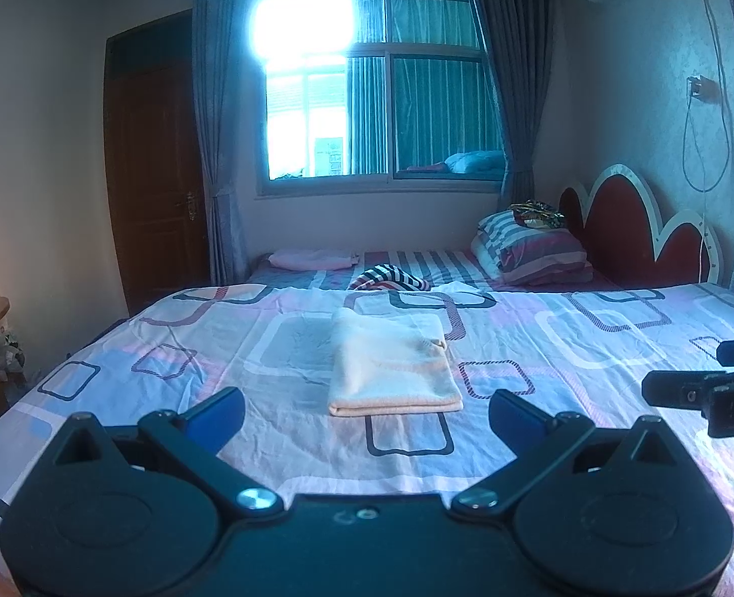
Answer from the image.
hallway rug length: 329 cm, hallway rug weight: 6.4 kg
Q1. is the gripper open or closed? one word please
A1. open

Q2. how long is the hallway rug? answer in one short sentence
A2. the hallway rug is 329 cm long.

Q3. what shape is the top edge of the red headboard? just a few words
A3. scalloped, with rounded humps

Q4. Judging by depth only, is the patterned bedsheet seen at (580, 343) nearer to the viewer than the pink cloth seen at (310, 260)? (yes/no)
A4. yes

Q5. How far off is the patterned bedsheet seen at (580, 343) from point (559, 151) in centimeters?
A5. ~198.3 cm

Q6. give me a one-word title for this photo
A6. bedroom

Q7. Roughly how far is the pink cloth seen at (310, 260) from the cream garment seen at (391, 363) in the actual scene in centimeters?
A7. Close to 161.6 cm.

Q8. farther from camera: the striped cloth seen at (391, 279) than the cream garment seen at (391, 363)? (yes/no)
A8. yes

